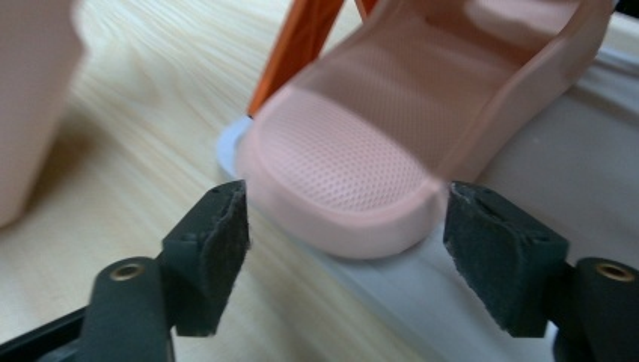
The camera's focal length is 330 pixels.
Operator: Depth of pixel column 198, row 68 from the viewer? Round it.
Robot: It's 21 cm away.
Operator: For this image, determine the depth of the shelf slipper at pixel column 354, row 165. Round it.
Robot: Somewhere near 12 cm.
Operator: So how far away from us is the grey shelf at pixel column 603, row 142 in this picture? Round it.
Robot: Its depth is about 18 cm.
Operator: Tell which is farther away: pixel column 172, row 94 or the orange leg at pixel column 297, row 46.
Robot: It would be pixel column 172, row 94.
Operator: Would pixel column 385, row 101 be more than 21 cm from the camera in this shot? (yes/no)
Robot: no
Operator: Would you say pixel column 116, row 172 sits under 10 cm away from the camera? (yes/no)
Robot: no
